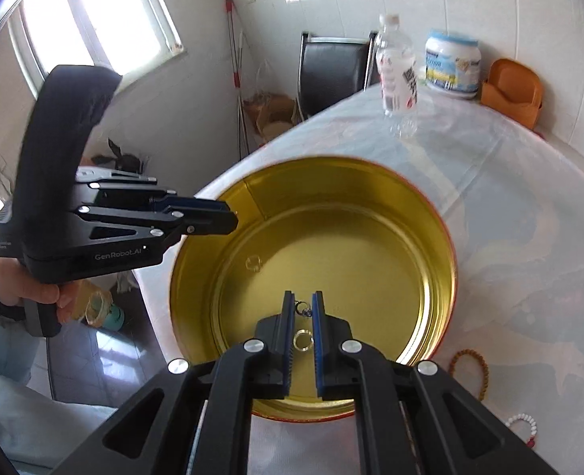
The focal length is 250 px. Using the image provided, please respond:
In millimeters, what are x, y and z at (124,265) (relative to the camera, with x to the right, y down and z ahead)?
(-88, 14, 106)

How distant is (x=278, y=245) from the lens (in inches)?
12.51

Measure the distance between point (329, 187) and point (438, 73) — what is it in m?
0.43

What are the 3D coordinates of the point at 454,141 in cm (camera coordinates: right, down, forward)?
(29.2, -17.5, 34.7)

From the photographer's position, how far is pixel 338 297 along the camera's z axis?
0.841ft

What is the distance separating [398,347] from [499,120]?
520 millimetres

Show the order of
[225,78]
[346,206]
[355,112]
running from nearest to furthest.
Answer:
[346,206], [355,112], [225,78]

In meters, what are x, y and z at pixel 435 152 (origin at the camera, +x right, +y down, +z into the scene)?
(0.240, -0.143, 0.343)

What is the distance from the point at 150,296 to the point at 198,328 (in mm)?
143

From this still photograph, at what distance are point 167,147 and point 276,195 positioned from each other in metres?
1.25

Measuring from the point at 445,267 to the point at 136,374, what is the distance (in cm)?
152.3

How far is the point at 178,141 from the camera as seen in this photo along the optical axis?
1259mm

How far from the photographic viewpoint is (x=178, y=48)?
3.065ft

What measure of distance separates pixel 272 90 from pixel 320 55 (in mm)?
600

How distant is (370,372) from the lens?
0.07 metres

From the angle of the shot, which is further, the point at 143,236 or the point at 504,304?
the point at 504,304

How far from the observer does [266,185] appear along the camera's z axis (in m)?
0.31

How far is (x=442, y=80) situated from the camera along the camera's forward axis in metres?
0.40

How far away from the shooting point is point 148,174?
1.25m

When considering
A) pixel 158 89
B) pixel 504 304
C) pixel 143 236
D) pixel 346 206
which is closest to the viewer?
pixel 143 236

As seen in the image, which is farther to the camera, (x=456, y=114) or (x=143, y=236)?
(x=456, y=114)

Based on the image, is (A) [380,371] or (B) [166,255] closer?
(A) [380,371]

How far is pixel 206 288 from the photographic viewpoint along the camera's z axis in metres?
0.29
